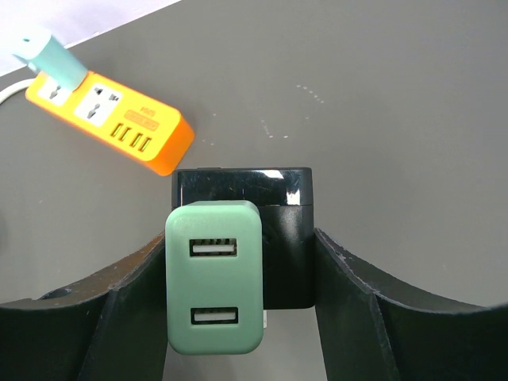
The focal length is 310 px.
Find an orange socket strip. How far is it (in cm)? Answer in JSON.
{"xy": [145, 128], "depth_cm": 24.7}
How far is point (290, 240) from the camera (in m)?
0.126
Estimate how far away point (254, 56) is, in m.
0.287
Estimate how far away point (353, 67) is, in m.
0.265
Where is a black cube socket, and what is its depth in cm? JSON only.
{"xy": [279, 190], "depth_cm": 12.6}
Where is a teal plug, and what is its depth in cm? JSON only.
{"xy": [214, 250], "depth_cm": 9.6}
